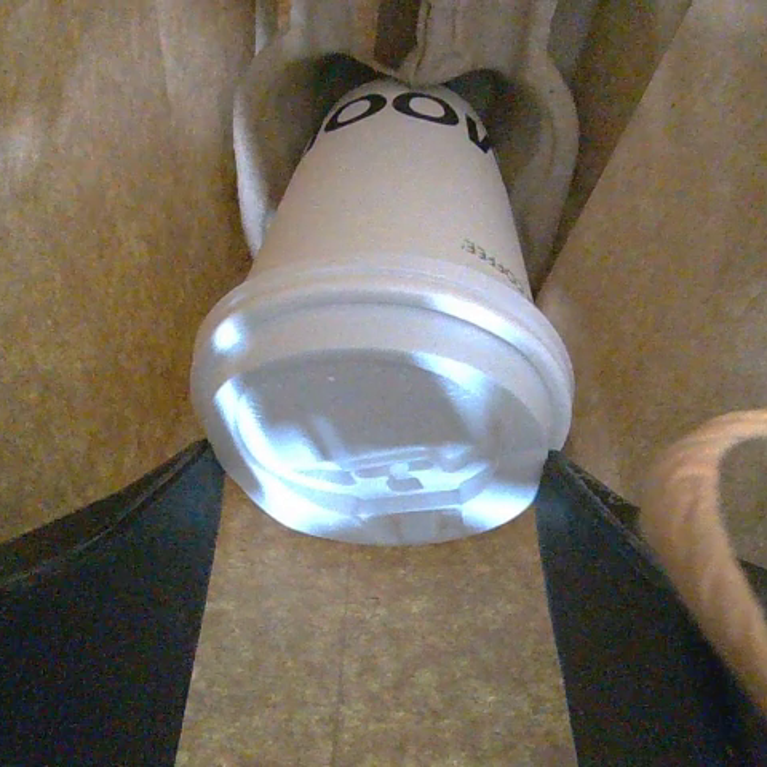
3 cm forward along the gripper axis — would that still leave it short of the white takeout coffee cup near column 389, row 240?
nope
Camera distance of the frosted lid near column 381, row 432?
12.1 cm
